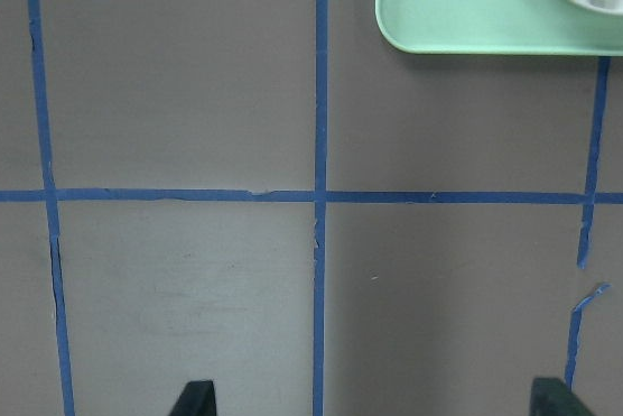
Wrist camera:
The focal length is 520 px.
The left/right gap between the gripper fingers and the mint-green rectangular tray at <435, 27> measures 6 centimeters to the right.
The remaining forward travel before the fingers are even with the mint-green rectangular tray at <435, 27> is 31 centimeters.
In the wrist camera image, pointing straight at the mint-green rectangular tray at <435, 27> requires the gripper to move up.
